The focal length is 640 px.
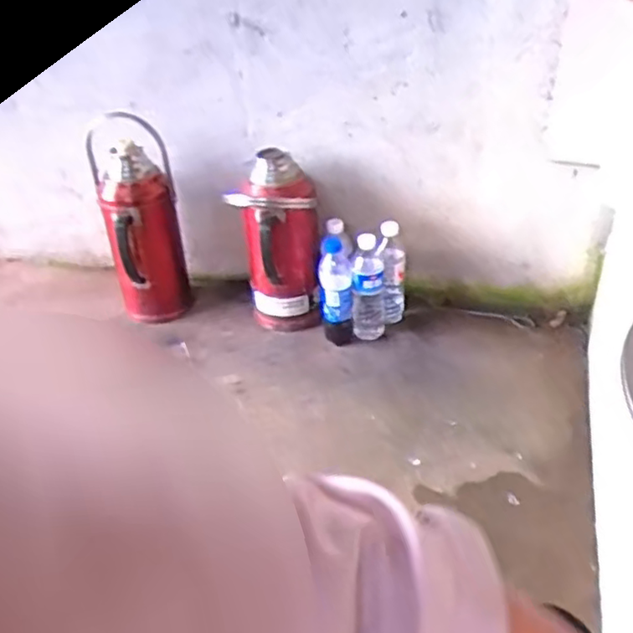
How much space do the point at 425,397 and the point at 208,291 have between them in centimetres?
60.0

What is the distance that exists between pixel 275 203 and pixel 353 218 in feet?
0.698

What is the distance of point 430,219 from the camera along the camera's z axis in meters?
1.362

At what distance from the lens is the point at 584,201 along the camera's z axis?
1.248m

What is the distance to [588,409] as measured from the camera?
117.5 cm

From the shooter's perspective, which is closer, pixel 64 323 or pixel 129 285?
pixel 129 285

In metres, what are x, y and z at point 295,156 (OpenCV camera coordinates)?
(-0.042, -0.316, 1.269)

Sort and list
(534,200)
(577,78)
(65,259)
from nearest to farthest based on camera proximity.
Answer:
(577,78) → (534,200) → (65,259)

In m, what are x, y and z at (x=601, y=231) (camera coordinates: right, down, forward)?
(0.560, -0.167, 1.263)

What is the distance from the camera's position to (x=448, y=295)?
4.638 ft

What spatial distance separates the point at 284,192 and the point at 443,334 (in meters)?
0.439

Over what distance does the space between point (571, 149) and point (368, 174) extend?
0.383 m

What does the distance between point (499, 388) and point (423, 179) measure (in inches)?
17.70

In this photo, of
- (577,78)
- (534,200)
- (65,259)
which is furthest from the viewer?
(65,259)

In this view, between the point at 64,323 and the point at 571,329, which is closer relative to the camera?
the point at 571,329

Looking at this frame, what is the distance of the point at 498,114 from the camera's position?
3.931 feet

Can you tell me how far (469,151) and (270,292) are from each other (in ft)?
1.596

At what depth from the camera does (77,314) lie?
1622mm

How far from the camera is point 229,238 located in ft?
4.406

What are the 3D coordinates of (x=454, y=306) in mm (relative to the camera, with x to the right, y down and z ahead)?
(303, -21, 1415)

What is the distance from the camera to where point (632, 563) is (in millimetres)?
965

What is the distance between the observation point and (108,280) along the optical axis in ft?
5.188

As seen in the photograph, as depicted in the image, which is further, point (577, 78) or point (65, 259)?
point (65, 259)
